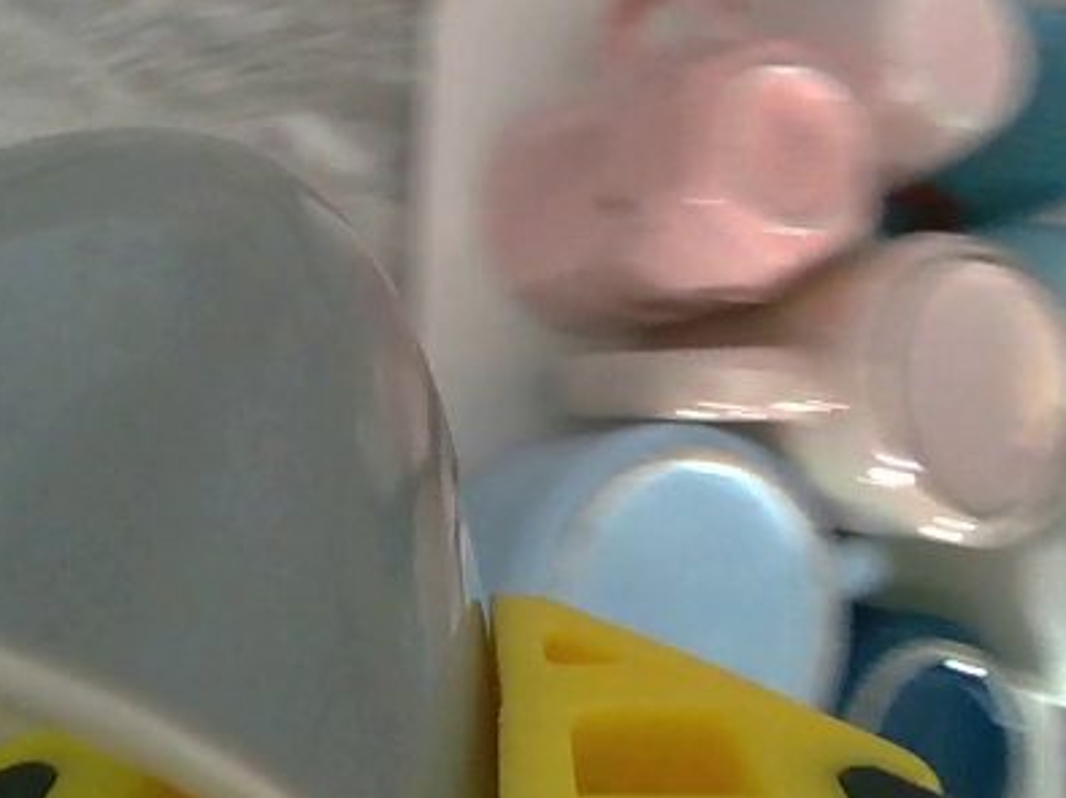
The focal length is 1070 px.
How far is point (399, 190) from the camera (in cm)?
36.1
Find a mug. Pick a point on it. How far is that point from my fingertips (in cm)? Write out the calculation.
Where the fingertips would meet: pixel (444, 658), depth ≈ 9.3 cm
Mug: pixel (672, 528), depth ≈ 28.2 cm
Forward = object depth - fingertip depth = 28.2 - 9.3 = 18.9 cm
Right of the fingertips ≈ 6.3 cm
Down from the fingertips ≈ 3.7 cm
Straight-line distance = √(forward² + right² + down²) = √(18.9² + 6.3² + 3.7²) = 20.3 cm
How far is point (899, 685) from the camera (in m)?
0.30
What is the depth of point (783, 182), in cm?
27.8
